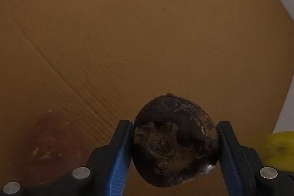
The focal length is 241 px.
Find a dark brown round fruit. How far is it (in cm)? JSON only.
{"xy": [174, 144], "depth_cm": 9.2}
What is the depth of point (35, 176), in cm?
10.3
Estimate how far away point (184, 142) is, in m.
0.091
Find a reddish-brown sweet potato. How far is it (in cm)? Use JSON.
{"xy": [52, 146], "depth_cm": 11.6}
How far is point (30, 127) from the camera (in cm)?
12.8
